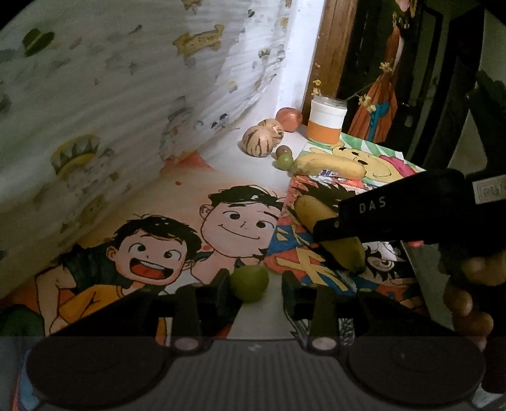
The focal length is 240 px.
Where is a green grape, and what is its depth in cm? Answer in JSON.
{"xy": [248, 280], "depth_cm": 14.5}
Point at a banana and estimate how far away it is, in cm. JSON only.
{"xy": [308, 164], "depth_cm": 33.6}
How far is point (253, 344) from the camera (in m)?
0.059
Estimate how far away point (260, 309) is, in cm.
15.3
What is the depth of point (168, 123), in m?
0.181
